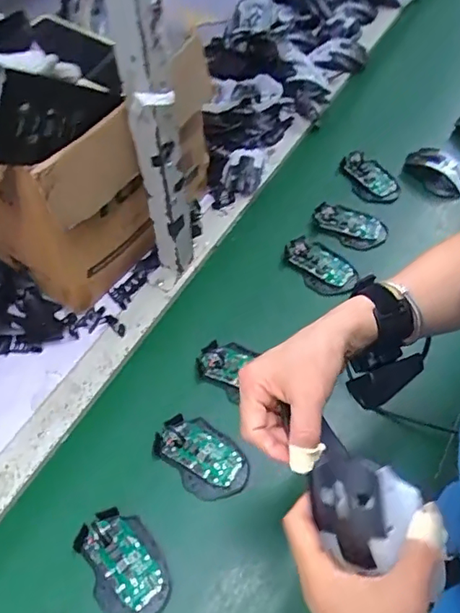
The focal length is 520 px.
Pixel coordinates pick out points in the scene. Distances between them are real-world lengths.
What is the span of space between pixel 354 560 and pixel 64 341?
50.2cm

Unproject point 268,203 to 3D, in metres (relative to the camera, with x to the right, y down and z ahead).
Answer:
(0.064, -0.169, 0.861)

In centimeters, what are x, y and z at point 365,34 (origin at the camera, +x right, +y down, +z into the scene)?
(28.7, -57.6, 111.6)

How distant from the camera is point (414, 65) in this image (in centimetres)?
111.0

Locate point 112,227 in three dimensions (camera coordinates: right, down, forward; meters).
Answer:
(-0.150, -0.100, 0.675)

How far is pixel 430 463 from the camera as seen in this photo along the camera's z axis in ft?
1.998

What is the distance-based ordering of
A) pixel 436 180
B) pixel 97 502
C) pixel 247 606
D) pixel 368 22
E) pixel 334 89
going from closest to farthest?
pixel 247 606, pixel 97 502, pixel 436 180, pixel 334 89, pixel 368 22

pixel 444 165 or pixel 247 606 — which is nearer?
pixel 247 606

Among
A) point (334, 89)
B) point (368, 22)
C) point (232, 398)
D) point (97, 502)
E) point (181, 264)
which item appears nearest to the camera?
point (97, 502)

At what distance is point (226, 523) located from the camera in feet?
1.865

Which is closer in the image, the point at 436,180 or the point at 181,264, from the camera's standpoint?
the point at 181,264

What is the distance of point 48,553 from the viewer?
1.794ft

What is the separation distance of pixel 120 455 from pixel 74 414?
84 mm

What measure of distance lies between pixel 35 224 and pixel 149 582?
413mm

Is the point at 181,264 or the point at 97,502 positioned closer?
the point at 97,502

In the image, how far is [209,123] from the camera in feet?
3.009

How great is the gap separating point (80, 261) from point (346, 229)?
0.397 m

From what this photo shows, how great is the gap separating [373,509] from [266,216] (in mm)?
605

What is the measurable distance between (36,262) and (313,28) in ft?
2.576

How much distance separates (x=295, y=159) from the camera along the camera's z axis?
913 millimetres

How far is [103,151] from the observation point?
1.905ft

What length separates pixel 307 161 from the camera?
91.7 centimetres

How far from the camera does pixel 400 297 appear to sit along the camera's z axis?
429mm
